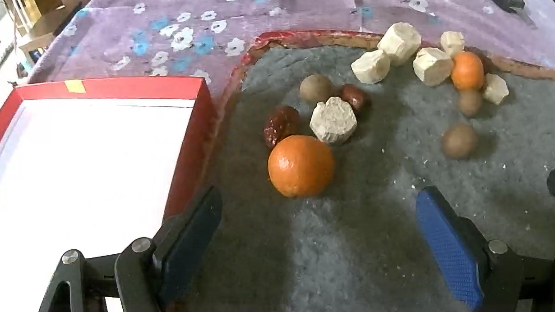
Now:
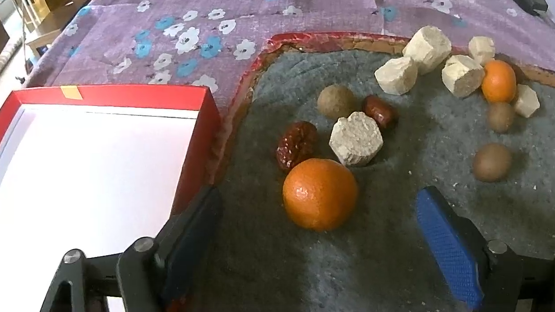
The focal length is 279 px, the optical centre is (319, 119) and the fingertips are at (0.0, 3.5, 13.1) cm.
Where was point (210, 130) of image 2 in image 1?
[205, 116]
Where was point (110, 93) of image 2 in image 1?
[112, 86]
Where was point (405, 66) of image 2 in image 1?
[378, 58]
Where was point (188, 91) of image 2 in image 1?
[186, 81]
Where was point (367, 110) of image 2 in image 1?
[343, 95]
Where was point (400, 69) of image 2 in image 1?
[373, 60]
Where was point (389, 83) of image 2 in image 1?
[363, 72]
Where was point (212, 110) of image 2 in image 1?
[207, 99]
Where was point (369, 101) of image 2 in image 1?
[346, 89]
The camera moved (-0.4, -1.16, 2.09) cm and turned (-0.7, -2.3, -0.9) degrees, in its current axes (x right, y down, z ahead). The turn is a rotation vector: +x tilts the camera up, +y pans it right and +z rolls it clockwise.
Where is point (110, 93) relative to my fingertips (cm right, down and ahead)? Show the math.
Same point in image 1: (112, 86)
Lens distortion: large, but it mostly cancels out here
Corrected for the turn = (112, 86) rotated by (0.7, 2.3, 0.9) degrees = (129, 80)
Disparity in x = 129 - 110 = 19 px
Pixels from centre = 129 - 319 = -190 px
Depth = (focal length × move right - pixels from centre × move ahead) / disparity = (279 × (-0.4) - (-190) × 2.09) / 19 = (-111.6 - (-397.1)) / 19 = 285.5 / 19 = 15.0 cm
Right of the camera ≈ -14.3 cm
Down from the camera ≈ -1.7 cm
From the fingertips = (right, down, depth) - fingertips = (-14.3, -1.7, 15.0) - (0.0, 3.5, 13.1) = (-14.3, -5.2, 1.9) cm
Would the fingertips close on that exact spot? no
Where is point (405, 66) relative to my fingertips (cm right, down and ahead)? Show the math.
Same point in image 1: (378, 58)
Lens distortion: too large to triangulate
Depth by eye ≈ 17.1 cm
Right of the camera ≈ 5.5 cm
Down from the camera ≈ -3.4 cm
From the fingertips = (right, down, depth) - fingertips = (5.5, -3.4, 17.1) - (0.0, 3.5, 13.1) = (5.5, -6.9, 4.0) cm
Would the fingertips close on that exact spot? no
